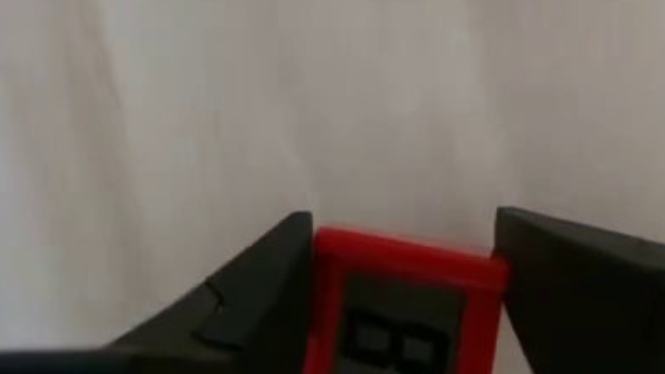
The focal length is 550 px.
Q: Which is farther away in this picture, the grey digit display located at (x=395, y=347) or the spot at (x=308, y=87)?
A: It's the spot at (x=308, y=87).
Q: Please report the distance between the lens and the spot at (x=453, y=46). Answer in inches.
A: That's 5.3 inches.
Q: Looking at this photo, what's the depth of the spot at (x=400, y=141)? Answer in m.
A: Around 0.137 meters.
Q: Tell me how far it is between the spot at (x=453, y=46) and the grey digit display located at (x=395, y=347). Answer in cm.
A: Roughly 7.7 centimeters in a straight line.
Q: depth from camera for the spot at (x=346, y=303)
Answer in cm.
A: Roughly 9.3 centimeters from the viewpoint.
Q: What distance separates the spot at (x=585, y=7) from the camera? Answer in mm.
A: The camera is 131 millimeters from the spot at (x=585, y=7).
